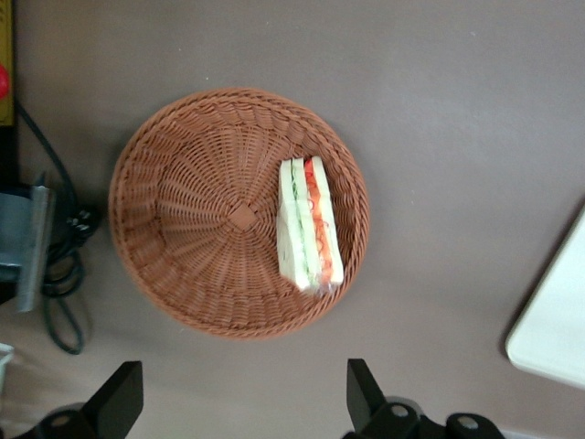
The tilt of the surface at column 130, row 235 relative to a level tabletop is 62°.
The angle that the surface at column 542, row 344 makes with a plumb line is 89°.
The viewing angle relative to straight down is 15°.
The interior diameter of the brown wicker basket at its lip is 27.1 centimetres.
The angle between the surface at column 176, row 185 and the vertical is 88°.
